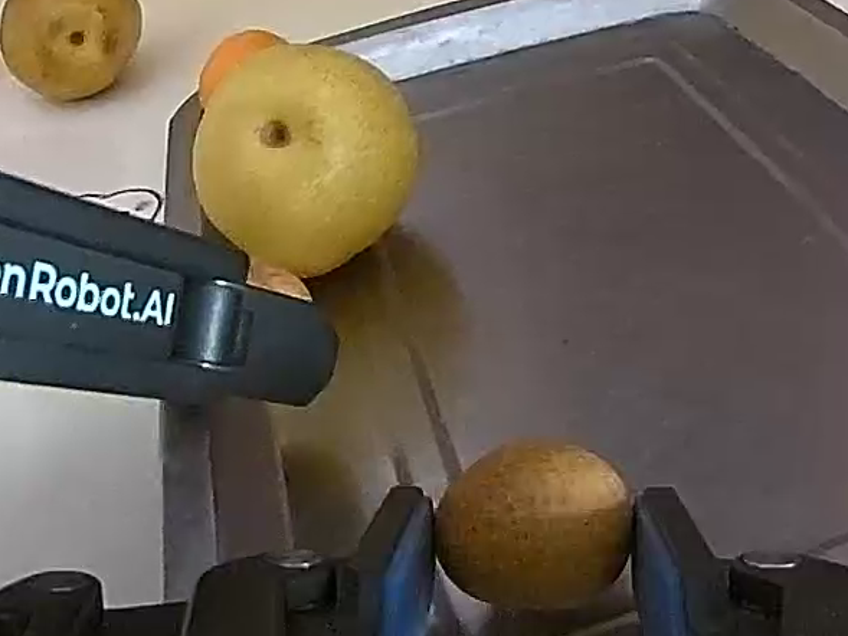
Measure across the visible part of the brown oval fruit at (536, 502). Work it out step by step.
True span ≈ 2.2 cm
Edge pixels: (536, 439), (536, 613)
Span in pixels = 613 - 439 = 174 px
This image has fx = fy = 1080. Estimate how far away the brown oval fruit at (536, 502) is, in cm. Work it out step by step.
Distance from the camera = focal length · true span / span in pixels = 1080 · 2.2 / 174 = 13.7 cm
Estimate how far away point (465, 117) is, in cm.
32.2
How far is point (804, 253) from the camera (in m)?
0.239
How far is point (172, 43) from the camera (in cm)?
41.4
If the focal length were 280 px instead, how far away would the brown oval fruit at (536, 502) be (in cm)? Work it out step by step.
Distance from the camera = focal length · true span / span in pixels = 280 · 2.2 / 174 = 3.5 cm
